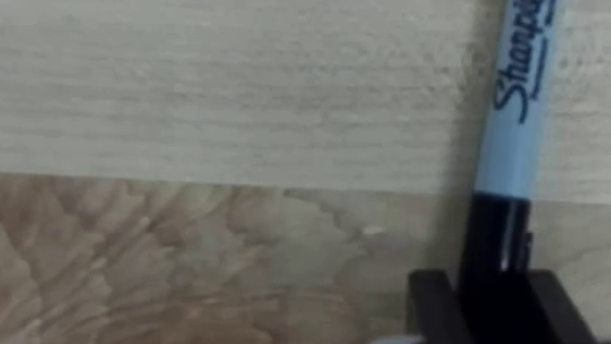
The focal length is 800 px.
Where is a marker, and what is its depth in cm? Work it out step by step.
Location: (496, 254)
Endpoints: (494, 83), (549, 92)
Apparent size = √((549 - 494)² + (92 - 83)²) = 56 px
Physical size ≈ 1.2 cm
Depth = focal length × physical size / apparent size = 800 × 1.2 / 56 = 17.1 cm
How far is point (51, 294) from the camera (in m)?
0.170
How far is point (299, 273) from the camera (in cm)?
17.5
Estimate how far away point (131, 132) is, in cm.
16.8
